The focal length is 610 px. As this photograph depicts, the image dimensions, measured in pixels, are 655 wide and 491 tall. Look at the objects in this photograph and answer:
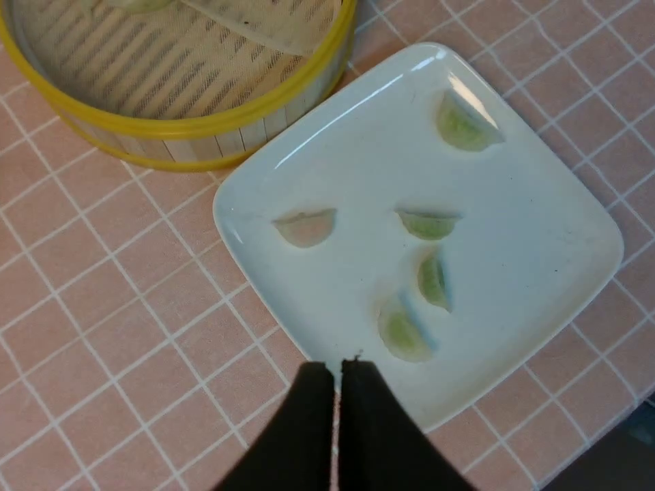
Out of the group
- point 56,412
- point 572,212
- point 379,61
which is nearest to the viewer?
point 56,412

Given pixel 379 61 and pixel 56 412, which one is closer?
pixel 56 412

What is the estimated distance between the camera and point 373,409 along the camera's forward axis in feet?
0.31

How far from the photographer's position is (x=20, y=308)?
1.464ft

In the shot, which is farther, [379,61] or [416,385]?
[379,61]

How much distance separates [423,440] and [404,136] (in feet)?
1.36

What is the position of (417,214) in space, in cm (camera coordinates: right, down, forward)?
(6.8, -2.3, 46.6)

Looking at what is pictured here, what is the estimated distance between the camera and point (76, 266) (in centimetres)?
45.5

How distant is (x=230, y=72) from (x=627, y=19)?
0.33 metres

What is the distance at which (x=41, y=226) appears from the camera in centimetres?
46.2

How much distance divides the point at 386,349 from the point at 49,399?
23.9cm

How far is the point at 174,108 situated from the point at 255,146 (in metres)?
0.07

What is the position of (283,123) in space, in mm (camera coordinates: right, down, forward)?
(-32, -90, 456)

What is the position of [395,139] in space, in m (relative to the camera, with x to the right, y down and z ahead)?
(0.053, -0.083, 0.480)

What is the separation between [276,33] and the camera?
0.47m

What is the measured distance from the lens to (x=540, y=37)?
1.673 ft

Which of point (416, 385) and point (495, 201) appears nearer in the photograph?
point (416, 385)

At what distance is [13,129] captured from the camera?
0.48 meters

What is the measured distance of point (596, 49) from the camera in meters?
0.51

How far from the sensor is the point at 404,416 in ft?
0.30

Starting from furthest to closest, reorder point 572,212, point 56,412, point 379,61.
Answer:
1. point 379,61
2. point 572,212
3. point 56,412

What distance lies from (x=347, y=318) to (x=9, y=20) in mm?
317

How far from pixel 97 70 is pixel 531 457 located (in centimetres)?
41.9
